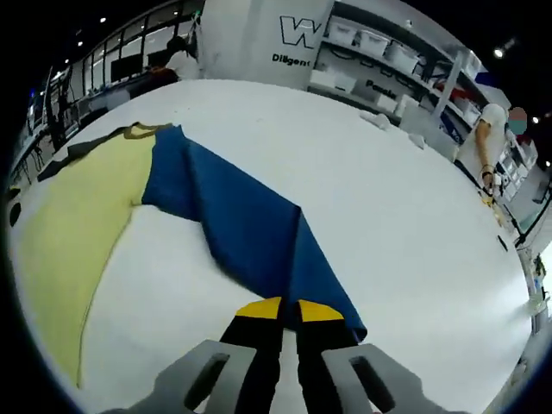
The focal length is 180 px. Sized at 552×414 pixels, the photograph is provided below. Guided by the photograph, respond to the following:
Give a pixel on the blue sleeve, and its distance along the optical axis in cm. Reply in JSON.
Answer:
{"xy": [241, 223], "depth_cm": 16.5}

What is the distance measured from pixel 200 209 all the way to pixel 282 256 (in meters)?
0.09

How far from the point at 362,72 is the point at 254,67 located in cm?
145.0

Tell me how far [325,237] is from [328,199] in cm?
6.0

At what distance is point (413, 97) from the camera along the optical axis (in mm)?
1670

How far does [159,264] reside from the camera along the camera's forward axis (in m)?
0.13

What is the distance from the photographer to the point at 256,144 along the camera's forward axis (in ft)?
0.93

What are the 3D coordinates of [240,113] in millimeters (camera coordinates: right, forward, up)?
(-110, 376, 246)

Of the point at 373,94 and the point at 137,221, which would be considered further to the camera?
the point at 373,94

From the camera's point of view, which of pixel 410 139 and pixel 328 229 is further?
pixel 410 139

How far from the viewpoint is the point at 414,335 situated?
0.12 meters

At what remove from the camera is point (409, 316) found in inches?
5.37

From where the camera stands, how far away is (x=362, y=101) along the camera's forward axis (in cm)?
153.1

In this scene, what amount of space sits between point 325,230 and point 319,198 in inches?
1.92

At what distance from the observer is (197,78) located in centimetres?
142.2

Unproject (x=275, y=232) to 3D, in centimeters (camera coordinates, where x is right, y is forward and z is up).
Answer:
(-1.0, 17.1, -1.5)

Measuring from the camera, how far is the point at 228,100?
0.45 metres

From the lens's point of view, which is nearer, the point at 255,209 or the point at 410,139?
the point at 255,209
